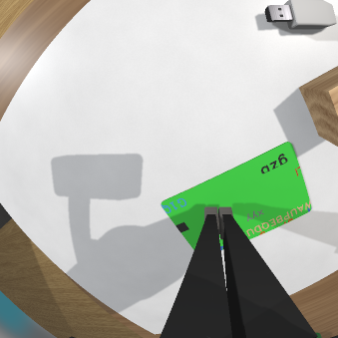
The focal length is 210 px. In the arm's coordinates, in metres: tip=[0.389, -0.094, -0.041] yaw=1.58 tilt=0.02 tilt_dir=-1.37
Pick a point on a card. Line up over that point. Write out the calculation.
Card: pixel (250, 196)
Where the gripper would land: (216, 201)
Offset right in the image ≈ 0.020 m
Offset up in the image ≈ 0.004 m
Image right, in the arm's axes = (cos(yaw), sin(yaw)) = (cos(1.58), sin(1.58)) = (-0.009, 1.000)
Image up, in the arm's axes = (-sin(yaw), cos(yaw)) = (-1.000, -0.009)
Move = offset right × image right + offset up × image up = 0.020 × (-0.009, 1.000) + 0.004 × (-1.000, -0.009) = (-0.004, 0.020) m
New position = tip + move = (0.389, -0.094) + (-0.004, 0.020) = (0.385, -0.074) m
Length of the move = √((-0.004)² + 0.020²) = 0.02040 m
Already lined up (within 0.02 m)? 0.02040 ≥ 0.02, so no
